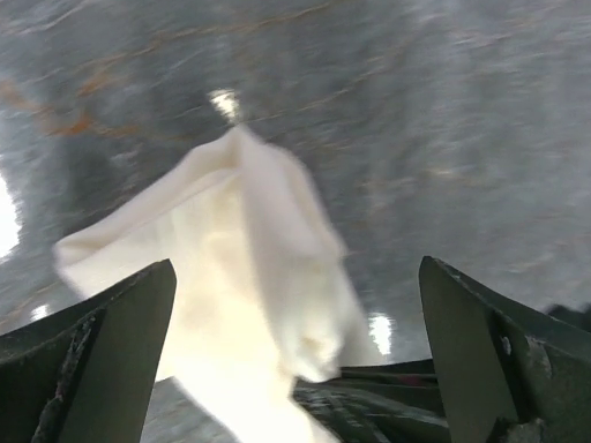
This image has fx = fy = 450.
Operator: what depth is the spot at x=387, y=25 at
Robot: 19.4 centimetres
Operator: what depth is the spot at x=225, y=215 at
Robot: 18.0 centimetres
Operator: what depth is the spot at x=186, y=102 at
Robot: 17.4 centimetres
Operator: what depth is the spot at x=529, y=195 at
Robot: 26.6 centimetres
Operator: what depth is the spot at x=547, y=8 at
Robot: 22.3 centimetres
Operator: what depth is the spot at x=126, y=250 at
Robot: 17.4 centimetres
